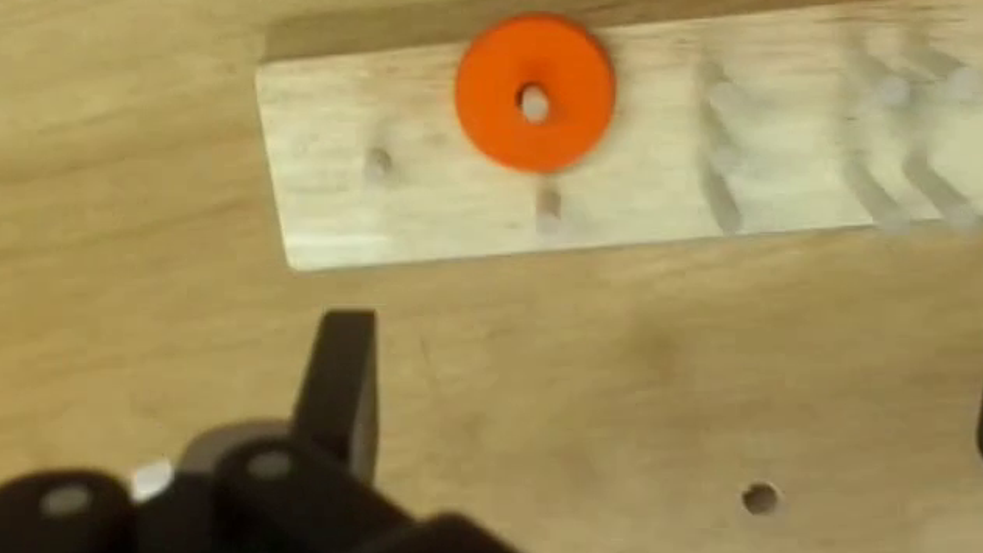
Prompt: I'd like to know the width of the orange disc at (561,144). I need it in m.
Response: 0.037m

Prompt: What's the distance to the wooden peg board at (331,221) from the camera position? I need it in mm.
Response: 289mm

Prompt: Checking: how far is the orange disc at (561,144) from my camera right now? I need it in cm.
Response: 26.4cm

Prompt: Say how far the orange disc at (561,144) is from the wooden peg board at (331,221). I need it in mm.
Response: 64mm

